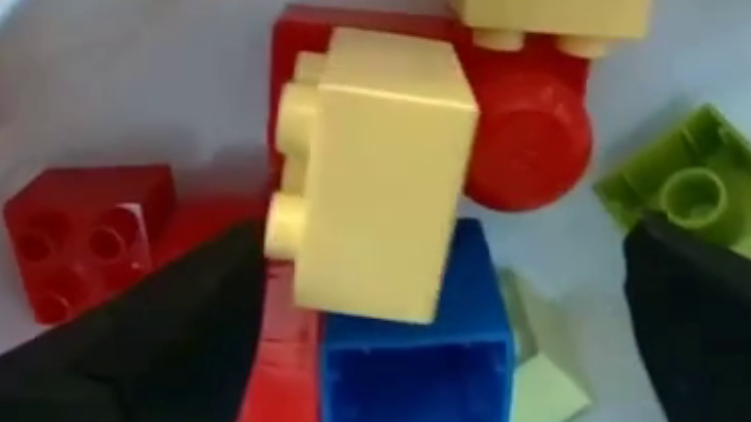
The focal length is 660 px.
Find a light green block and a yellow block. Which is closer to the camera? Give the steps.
Light green block: at (715, 185), depth ~ 13.3 cm
Yellow block: at (372, 177), depth ~ 9.0 cm
Comparison: 9.0 < 13.3
Closer to the camera: yellow block
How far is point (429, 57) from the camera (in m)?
0.108
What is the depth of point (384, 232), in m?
0.092
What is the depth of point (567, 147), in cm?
11.4
